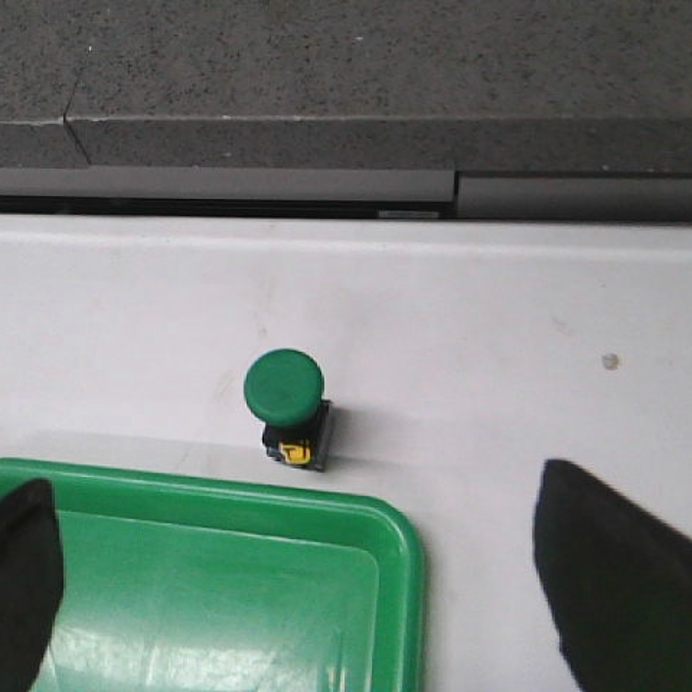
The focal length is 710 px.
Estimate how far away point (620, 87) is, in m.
0.362
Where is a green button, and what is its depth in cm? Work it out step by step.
Position in the image: (283, 388)
Opposite edges: (244, 387), (323, 387)
Apparent span = 323 − 244 = 79 px
Real span ≈ 3.7 cm
Depth = focal length × real span / apparent span = 710 × 3.7 / 79 = 33.3 cm
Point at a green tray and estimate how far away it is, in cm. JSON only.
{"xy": [209, 584], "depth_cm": 36.5}
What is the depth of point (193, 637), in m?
0.354
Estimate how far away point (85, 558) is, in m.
0.379
